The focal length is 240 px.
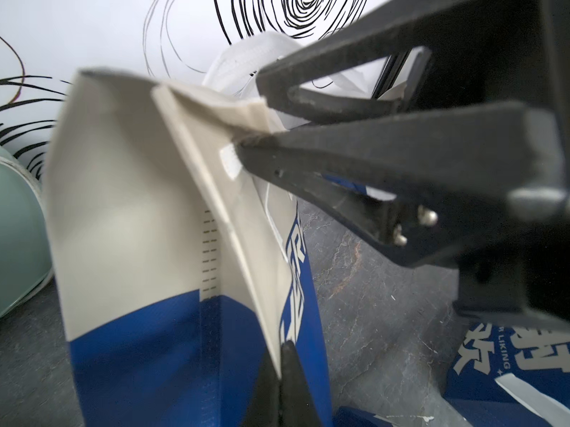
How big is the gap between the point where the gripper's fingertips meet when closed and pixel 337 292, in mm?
319

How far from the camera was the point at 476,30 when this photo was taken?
0.068 m

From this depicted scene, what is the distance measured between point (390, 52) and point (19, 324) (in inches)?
18.66

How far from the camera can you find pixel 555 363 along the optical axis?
0.759 feet

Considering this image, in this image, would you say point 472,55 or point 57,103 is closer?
point 472,55

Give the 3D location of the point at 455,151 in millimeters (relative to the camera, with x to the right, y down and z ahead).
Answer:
(35, -12, 50)

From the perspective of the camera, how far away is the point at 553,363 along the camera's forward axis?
23.3 centimetres

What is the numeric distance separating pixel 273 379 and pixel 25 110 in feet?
1.452

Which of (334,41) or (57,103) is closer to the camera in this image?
(334,41)

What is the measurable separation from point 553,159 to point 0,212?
1.320 ft

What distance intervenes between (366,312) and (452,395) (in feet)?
0.456

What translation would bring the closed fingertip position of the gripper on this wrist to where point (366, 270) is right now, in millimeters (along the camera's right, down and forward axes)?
(146, 42, 328)

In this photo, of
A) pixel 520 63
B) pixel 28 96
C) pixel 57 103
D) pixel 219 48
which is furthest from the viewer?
pixel 219 48

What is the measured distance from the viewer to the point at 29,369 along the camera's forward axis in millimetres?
277

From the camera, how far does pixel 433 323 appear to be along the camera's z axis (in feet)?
1.291

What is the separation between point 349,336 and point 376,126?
36.5cm

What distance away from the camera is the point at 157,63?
352mm

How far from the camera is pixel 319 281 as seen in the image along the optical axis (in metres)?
0.397

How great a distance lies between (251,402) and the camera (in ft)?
0.208

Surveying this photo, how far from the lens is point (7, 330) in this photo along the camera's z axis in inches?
11.49

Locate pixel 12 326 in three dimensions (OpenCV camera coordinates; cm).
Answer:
(-35.2, 13.7, 29.4)

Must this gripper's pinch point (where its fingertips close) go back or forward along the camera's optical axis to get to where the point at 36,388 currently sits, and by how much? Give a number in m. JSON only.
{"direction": "forward", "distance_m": 0.175}

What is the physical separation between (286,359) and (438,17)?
10.5 centimetres

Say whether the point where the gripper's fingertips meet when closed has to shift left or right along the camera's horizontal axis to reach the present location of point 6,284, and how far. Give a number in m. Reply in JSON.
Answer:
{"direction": "left", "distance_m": 0.328}

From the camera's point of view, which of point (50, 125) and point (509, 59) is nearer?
point (509, 59)

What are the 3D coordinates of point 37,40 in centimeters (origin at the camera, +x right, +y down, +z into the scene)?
(-28.4, -18.7, 26.7)

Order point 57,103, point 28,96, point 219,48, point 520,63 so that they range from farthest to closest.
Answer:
point 219,48 → point 57,103 → point 28,96 → point 520,63
